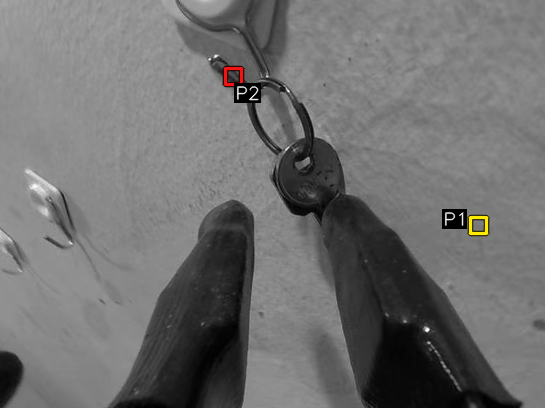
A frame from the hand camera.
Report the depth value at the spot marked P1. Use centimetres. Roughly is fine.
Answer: The depth is 9 centimeters.
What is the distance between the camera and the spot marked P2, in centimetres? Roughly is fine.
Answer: Approximately 11 centimeters.
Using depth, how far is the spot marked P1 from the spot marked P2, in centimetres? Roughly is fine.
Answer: About 9 centimeters, straight-line.
